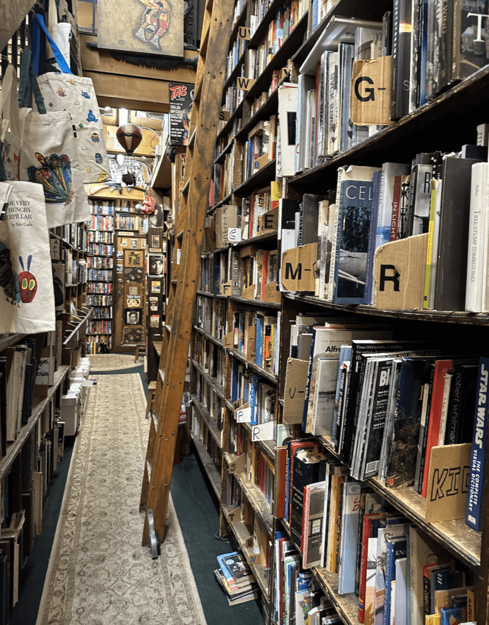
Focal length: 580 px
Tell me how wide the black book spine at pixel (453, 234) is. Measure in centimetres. 5.6
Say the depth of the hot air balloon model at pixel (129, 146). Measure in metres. 4.678
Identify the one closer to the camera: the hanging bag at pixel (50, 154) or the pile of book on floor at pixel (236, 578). hanging bag
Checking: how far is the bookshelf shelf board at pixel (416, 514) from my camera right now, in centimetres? 128.0
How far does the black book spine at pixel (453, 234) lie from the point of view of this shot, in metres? 1.185
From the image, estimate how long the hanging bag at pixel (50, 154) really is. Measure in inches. 23.8
